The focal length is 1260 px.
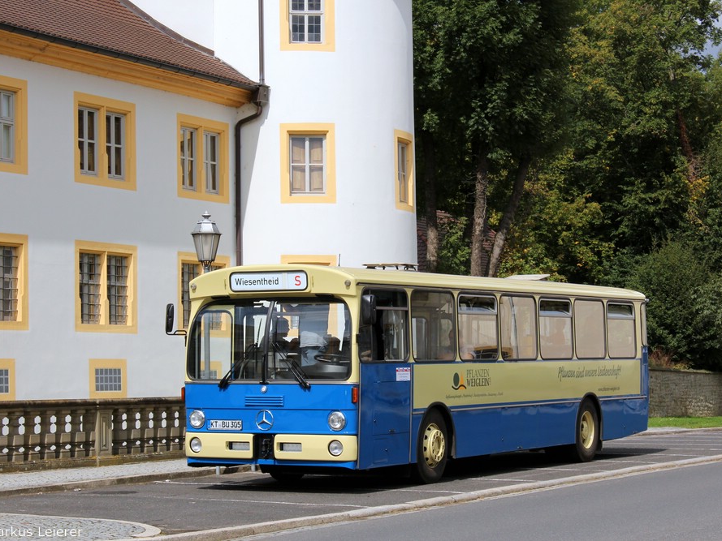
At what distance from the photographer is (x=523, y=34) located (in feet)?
125

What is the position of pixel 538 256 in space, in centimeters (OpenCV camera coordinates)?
(846, -66, 6006)

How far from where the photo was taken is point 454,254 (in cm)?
5163

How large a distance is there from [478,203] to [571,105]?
5.03 metres

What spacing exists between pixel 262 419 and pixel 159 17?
1940 centimetres

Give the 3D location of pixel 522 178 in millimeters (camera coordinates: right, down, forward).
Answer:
(5348, -3037, 41774)

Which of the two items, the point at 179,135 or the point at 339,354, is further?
the point at 179,135

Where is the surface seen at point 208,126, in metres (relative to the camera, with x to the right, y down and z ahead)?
(-3.68, -3.48, 30.45)

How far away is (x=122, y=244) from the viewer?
2738cm

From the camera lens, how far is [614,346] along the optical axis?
22.6 m

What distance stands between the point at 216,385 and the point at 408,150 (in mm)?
17585

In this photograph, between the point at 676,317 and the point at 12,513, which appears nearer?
the point at 12,513

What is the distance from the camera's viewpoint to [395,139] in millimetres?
32276

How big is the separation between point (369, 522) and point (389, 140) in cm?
2011

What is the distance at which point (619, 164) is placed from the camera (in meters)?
59.9

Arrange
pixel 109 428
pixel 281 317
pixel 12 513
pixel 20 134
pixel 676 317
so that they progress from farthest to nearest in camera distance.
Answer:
pixel 676 317 → pixel 20 134 → pixel 109 428 → pixel 281 317 → pixel 12 513

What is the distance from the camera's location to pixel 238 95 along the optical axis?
31039 millimetres

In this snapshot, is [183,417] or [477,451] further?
[183,417]

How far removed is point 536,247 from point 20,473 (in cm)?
4348

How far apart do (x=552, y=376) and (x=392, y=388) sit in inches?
194

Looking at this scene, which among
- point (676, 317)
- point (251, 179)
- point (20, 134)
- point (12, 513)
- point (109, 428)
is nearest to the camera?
point (12, 513)

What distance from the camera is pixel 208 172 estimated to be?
30.6 meters

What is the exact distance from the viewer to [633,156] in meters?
59.7
